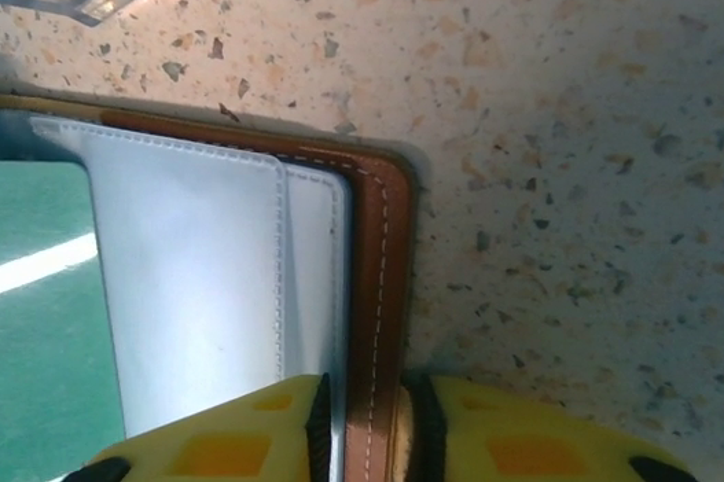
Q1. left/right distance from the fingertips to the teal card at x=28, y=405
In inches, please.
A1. For the teal card at x=28, y=405: 3 inches left.

